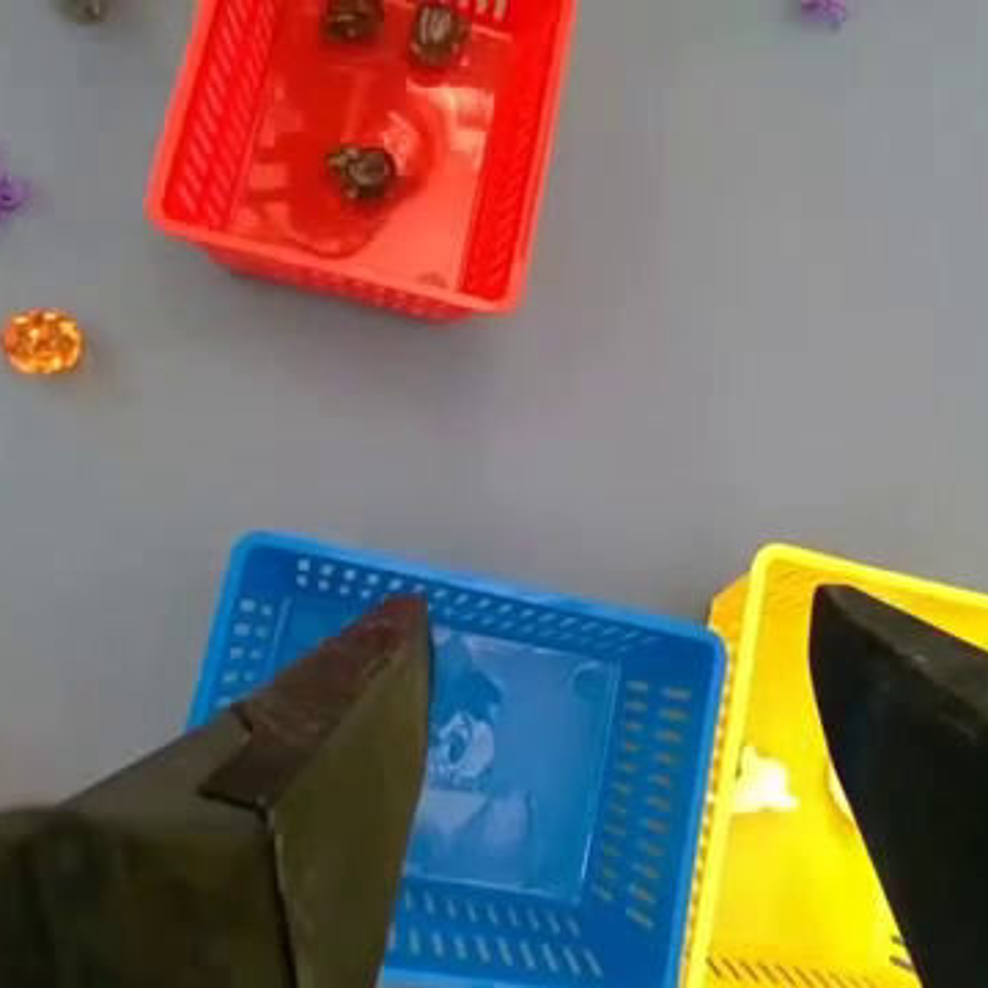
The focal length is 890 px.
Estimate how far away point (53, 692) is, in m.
0.28
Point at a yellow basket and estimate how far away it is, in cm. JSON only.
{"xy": [791, 915], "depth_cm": 32.7}
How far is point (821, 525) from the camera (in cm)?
35.7
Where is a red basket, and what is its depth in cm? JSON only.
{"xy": [284, 94], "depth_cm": 32.7}
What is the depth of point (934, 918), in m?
0.08
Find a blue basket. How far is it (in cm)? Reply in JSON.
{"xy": [577, 684], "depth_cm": 32.1}
